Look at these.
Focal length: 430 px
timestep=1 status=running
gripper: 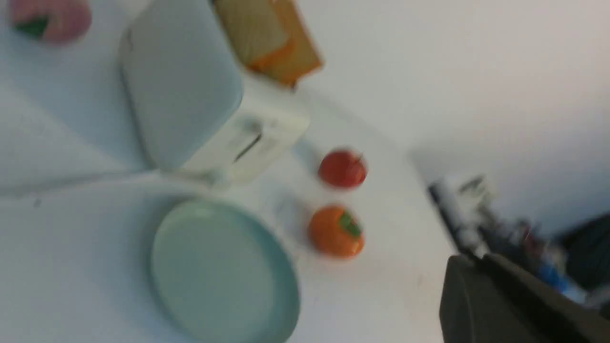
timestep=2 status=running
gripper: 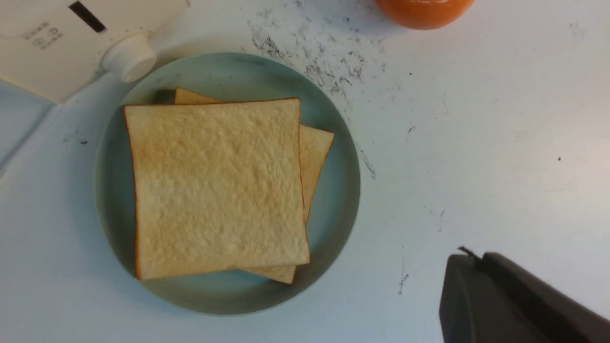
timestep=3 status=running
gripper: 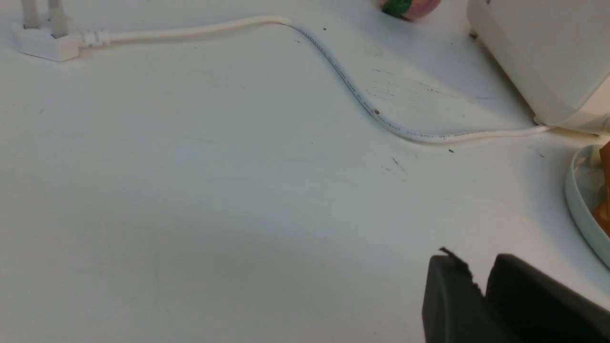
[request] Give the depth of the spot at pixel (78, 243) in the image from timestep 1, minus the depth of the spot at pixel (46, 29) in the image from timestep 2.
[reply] 0.167 m.
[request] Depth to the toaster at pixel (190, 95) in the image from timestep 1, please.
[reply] 0.436 m.
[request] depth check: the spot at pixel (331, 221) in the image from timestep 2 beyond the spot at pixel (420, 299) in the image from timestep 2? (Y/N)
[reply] N.
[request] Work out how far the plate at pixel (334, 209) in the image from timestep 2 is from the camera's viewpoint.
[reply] 0.309 m.
